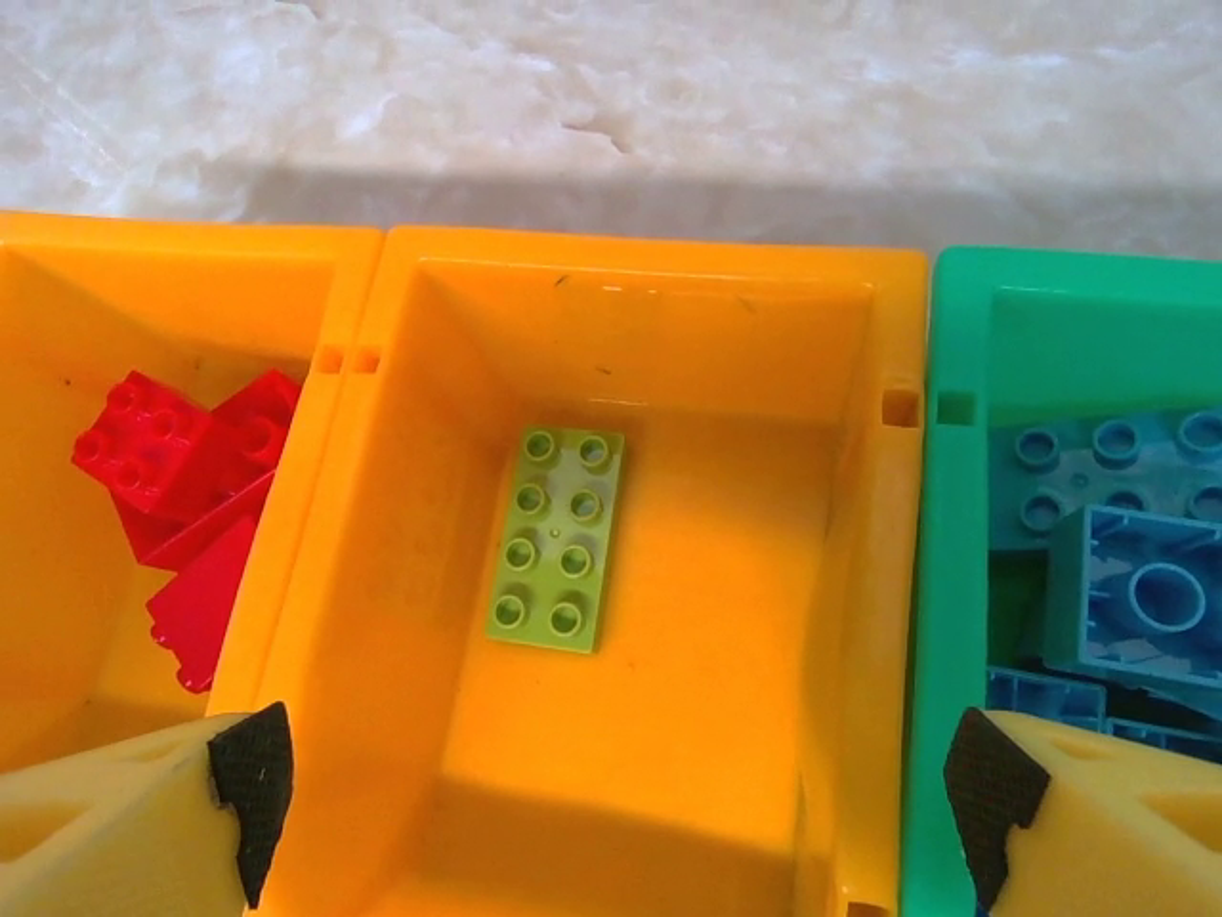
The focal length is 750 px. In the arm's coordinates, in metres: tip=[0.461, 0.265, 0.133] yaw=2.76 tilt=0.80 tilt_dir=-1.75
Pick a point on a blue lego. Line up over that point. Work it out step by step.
Blue lego: pixel (1156, 463)
Where the gripper would land: (702, 736)
Offset right in the picture ≈ 0.108 m
Offset up in the picture ≈ 0.056 m
Picture right, in the arm's axes = (cos(yaw), sin(yaw)) = (cos(2.76), sin(2.76)) = (-0.928, 0.372)
Picture up, in the arm's axes = (-sin(yaw), cos(yaw)) = (-0.372, -0.928)
Move = offset right × picture right + offset up × picture up = 0.108 × (-0.928, 0.372) + 0.056 × (-0.372, -0.928) = (-0.121, -0.012) m
Goal = tip + move = (0.461, 0.265) + (-0.121, -0.012) = (0.340, 0.253) m
Distance to move = √((-0.121)² + (-0.012)²) = 0.122 m
Lined up to begin with (within 0.02 m)? 0.122 ≥ 0.02, so no
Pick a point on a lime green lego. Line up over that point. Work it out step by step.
Lime green lego: pixel (554, 549)
Where the gripper would land: (702, 736)
Offset right in the picture ≈ -0.039 m
Offset up in the picture ≈ 0.051 m
Picture right, in the arm's axes = (cos(yaw), sin(yaw)) = (cos(2.76), sin(2.76)) = (-0.928, 0.372)
Picture up, in the arm's axes = (-sin(yaw), cos(yaw)) = (-0.372, -0.928)
Move = offset right × picture right + offset up × picture up = -0.039 × (-0.928, 0.372) + 0.051 × (-0.372, -0.928) = (0.017, -0.062) m
Goal = tip + move = (0.461, 0.265) + (0.017, -0.062) = (0.478, 0.203) m
Distance to move = √(0.017² + (-0.062)²) = 0.064 m
Lined up to begin with (within 0.02 m)? 0.064 ≥ 0.02, so no
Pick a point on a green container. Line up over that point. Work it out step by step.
Green container: pixel (1041, 335)
Where the gripper would land: (702, 736)
Offset right in the picture ≈ 0.080 m
Offset up in the picture ≈ 0.077 m
Picture right, in the arm's axes = (cos(yaw), sin(yaw)) = (cos(2.76), sin(2.76)) = (-0.928, 0.372)
Picture up, in the arm's axes = (-sin(yaw), cos(yaw)) = (-0.372, -0.928)
Move = offset right × picture right + offset up × picture up = 0.080 × (-0.928, 0.372) + 0.077 × (-0.372, -0.928) = (-0.103, -0.042) m
Goal = tip + move = (0.461, 0.265) + (-0.103, -0.042) = (0.358, 0.223) m
Distance to move = √((-0.103)² + (-0.042)²) = 0.111 m
Lined up to begin with (within 0.02 m)? 0.111 ≥ 0.02, so no
